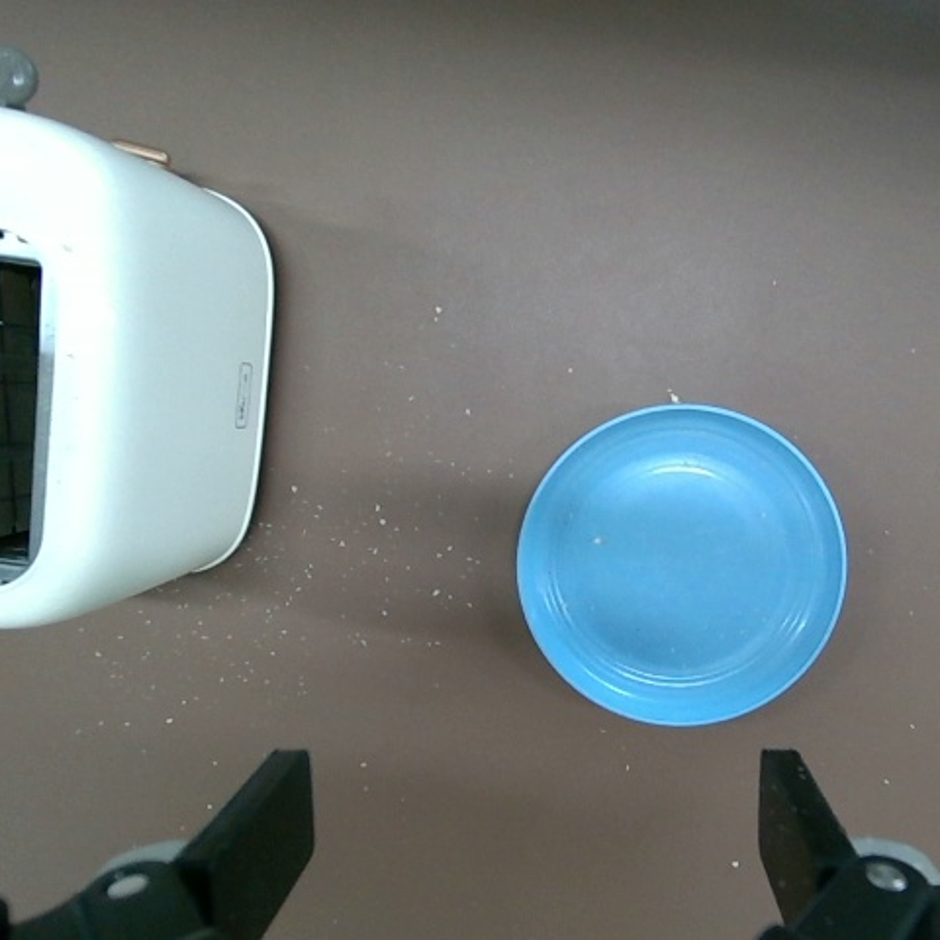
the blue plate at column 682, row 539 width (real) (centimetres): 20
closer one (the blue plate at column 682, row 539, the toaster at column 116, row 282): toaster
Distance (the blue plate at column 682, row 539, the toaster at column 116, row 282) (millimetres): 326
